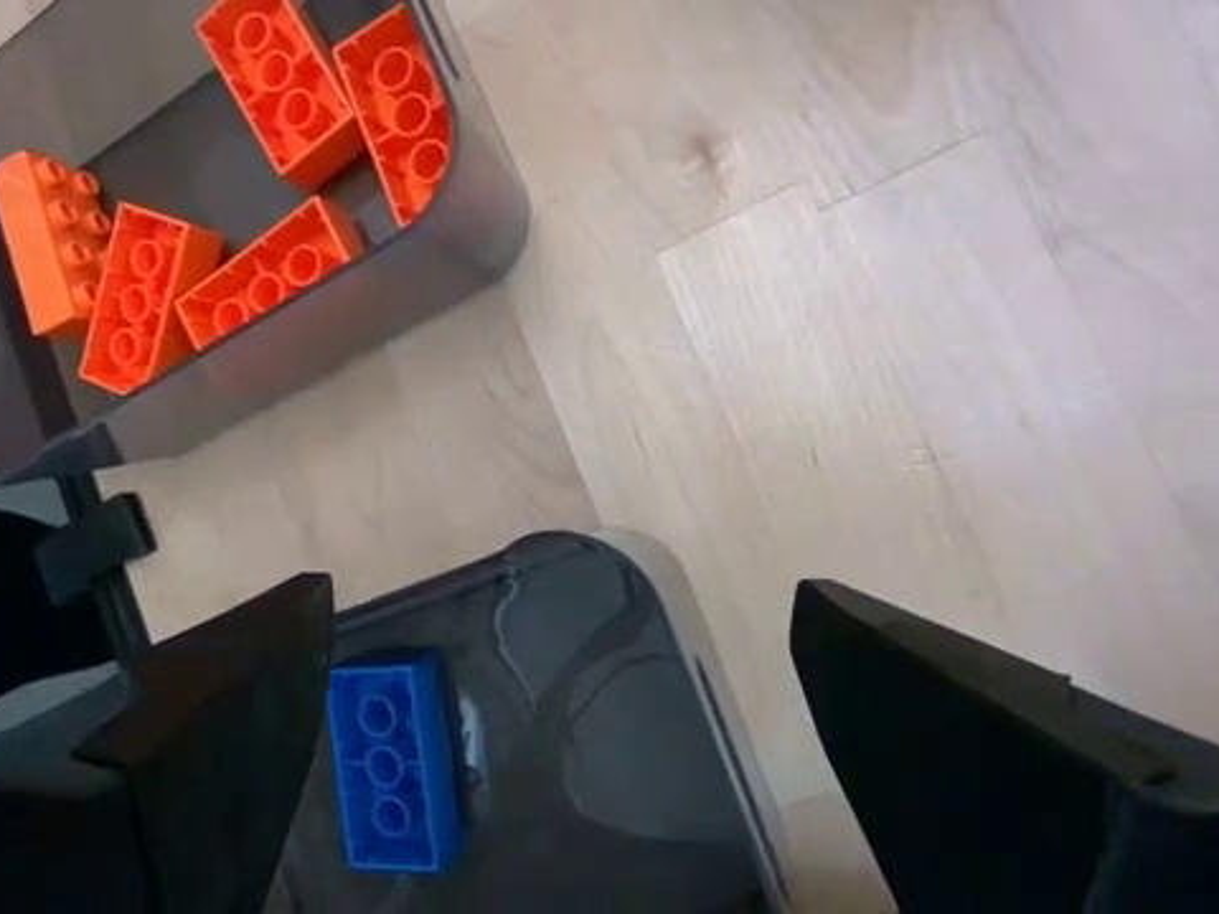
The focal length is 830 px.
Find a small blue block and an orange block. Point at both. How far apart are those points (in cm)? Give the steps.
Small blue block: at (387, 714), depth ~ 25.9 cm
Orange block: at (49, 214), depth ~ 29.3 cm
Difference across the image ~ 21.0 cm
Depth difference = 29.3 - 25.9 = 3.4 cm
Straight-line distance = sqrt(difference across the image**2 + depth difference**2) = sqrt(21.0**2 + 3.4**2) = 21.3 cm
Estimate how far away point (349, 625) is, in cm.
28.8
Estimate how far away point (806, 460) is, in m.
0.238
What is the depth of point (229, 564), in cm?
30.9
